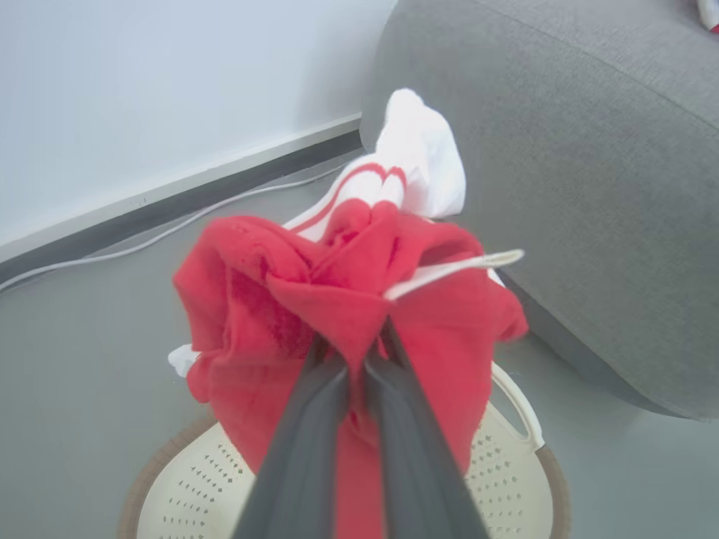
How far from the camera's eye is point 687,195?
26.5cm

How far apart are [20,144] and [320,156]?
43.5cm

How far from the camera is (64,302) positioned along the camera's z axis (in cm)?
46.7

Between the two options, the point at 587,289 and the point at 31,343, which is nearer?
the point at 587,289

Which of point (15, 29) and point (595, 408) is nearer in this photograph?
point (15, 29)

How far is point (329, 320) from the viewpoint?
0.08 meters

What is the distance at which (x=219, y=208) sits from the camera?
0.59 metres

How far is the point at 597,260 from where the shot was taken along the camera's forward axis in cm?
33.3

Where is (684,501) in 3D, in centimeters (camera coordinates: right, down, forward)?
(39.6, 28.3, 40.1)

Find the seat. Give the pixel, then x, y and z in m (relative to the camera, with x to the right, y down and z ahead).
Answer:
(632, 187), at (0.224, -0.067, 0.291)

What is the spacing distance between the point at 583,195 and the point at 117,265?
1.898ft

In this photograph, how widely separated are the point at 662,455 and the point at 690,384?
0.20 m

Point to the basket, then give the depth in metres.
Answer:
[515,486], 0.295 metres

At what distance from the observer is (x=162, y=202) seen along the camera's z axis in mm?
551

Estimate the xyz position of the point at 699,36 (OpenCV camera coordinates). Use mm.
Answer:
(285, -197, 289)

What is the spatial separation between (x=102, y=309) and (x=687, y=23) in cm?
69.5

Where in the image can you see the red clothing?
(272,300)

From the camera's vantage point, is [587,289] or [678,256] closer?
[678,256]

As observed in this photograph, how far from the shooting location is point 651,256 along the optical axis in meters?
0.29

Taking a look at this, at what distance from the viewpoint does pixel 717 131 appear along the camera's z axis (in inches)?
9.93
